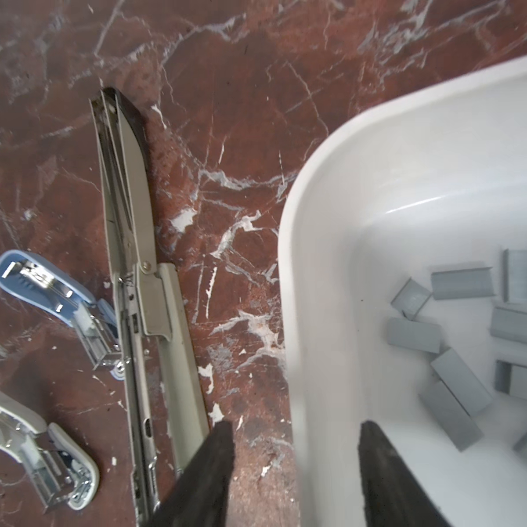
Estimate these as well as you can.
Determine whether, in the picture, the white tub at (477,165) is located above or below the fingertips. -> Above
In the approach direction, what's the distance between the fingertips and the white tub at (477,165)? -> About 9.0 cm
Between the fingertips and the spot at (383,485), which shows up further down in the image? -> The spot at (383,485)
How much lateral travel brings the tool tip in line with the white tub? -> 9.4 cm to the right
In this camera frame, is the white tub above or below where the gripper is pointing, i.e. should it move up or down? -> Up
